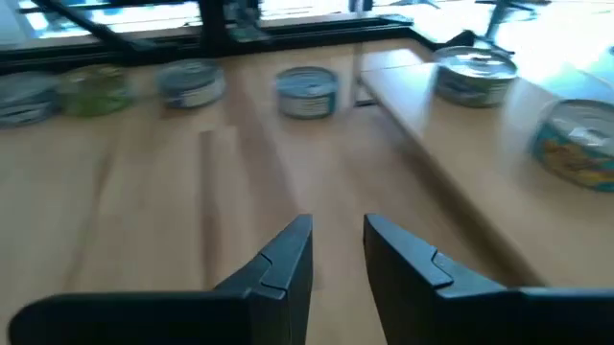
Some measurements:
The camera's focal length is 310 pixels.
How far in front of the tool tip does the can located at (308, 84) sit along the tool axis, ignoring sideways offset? Counting only the direction the gripper points, the can located at (308, 84) is ahead of the jaw tips by 31.8 centimeters.
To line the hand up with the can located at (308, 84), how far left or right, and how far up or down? In the plane at right angles to the fingers, the tool must move to align with the can located at (308, 84) by 1.8 centimeters to the left and 2.1 centimeters up.
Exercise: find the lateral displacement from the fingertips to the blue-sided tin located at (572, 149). The side-to-side move that centers the gripper on the blue-sided tin located at (572, 149) is 18.9 centimeters to the right.
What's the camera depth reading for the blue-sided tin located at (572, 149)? From where the picture was taken, the blue-sided tin located at (572, 149) is about 23.9 centimeters away.
